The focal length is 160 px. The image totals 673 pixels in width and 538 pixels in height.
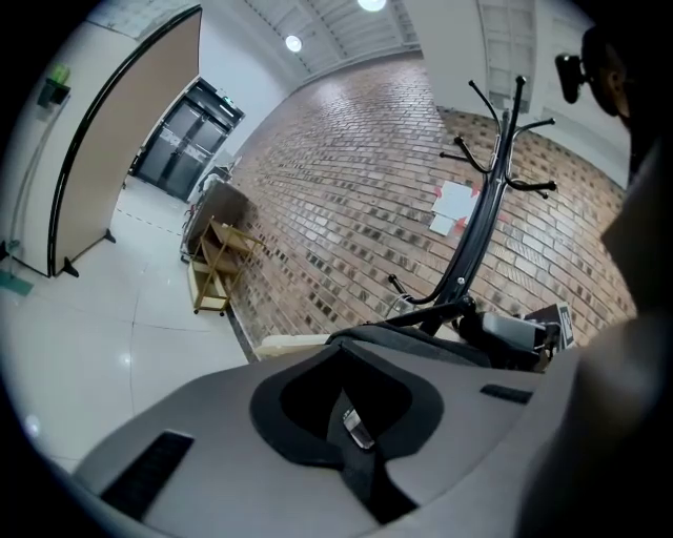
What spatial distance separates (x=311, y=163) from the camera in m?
1.296

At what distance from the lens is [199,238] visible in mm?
1359

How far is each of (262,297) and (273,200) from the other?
941mm

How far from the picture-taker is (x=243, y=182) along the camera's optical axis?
2080 millimetres

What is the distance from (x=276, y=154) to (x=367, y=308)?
7.274 feet

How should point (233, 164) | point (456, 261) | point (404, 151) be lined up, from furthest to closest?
point (233, 164) > point (404, 151) > point (456, 261)

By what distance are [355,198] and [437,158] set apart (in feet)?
1.857

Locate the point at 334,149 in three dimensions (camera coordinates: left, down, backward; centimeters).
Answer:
(2.3, -102.9, -119.8)

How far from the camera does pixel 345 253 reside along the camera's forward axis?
0.879 m

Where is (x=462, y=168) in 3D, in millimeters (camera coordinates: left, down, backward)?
(-687, -546, -656)

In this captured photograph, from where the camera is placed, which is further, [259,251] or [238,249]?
[259,251]

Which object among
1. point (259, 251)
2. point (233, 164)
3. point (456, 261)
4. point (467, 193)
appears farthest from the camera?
point (233, 164)

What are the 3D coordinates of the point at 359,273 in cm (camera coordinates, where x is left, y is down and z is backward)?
(-11.1, 3.3, -80.8)

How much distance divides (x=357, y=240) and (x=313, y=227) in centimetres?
34.7

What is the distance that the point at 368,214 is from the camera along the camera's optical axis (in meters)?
0.872

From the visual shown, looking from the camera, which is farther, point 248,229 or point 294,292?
point 248,229

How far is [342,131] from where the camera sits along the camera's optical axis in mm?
1237

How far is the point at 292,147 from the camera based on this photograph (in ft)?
5.269

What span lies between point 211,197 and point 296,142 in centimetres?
116.9

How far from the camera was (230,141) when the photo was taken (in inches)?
114.57

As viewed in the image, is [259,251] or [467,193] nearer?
[467,193]

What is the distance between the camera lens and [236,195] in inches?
56.66

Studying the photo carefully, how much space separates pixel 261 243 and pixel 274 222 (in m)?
0.220
